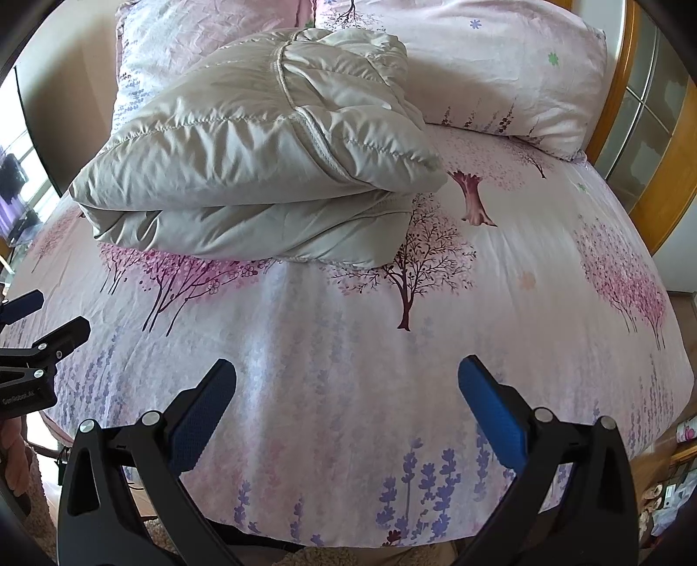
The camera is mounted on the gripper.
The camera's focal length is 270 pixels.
[INFO] depth difference (the point at (331,319) farther than the point at (265,185)): 1.5 inches
[INFO] depth difference (the point at (423,95) farther than the point at (363,409)): 7.3 inches
[INFO] depth difference (the point at (300,337) farther than the point at (310,175)): 1.3 inches
[INFO] the point at (541,402) depth value: 4.7 inches
[INFO] the point at (331,319)–the point at (363,409) distance: 2.2 inches
